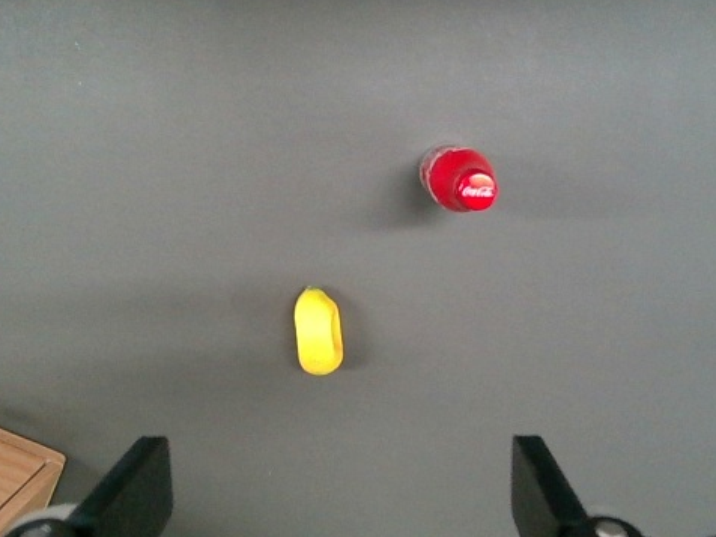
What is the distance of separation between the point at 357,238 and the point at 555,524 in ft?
1.587

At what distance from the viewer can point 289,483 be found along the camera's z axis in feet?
2.144

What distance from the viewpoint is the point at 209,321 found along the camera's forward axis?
605 millimetres

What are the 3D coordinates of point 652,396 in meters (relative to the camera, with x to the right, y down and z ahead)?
(0.314, 0.136, 0.638)

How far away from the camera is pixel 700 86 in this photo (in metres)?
0.554

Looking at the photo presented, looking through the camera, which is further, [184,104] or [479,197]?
[184,104]

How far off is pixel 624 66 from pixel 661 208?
143mm

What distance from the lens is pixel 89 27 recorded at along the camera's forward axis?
535mm

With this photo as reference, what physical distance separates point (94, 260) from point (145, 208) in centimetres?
7.4

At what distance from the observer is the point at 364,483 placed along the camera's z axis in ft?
2.150

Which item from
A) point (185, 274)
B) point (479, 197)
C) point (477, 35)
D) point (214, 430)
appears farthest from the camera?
point (214, 430)

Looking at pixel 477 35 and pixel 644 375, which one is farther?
pixel 644 375

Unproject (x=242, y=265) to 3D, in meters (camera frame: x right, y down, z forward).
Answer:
(-0.113, -0.003, 0.591)

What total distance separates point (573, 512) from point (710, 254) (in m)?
0.583

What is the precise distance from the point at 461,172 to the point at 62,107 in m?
0.372

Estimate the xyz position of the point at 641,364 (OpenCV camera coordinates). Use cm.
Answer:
(29.8, 10.1, 62.8)

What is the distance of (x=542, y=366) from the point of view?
626mm

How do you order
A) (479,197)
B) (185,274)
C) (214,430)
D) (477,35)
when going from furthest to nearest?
(214,430) → (185,274) → (477,35) → (479,197)

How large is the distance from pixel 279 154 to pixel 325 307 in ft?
0.497

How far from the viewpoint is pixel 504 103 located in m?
0.554

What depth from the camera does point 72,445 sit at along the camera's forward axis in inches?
25.19

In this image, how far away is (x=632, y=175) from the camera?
572 mm

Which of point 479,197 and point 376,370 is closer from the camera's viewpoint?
point 479,197
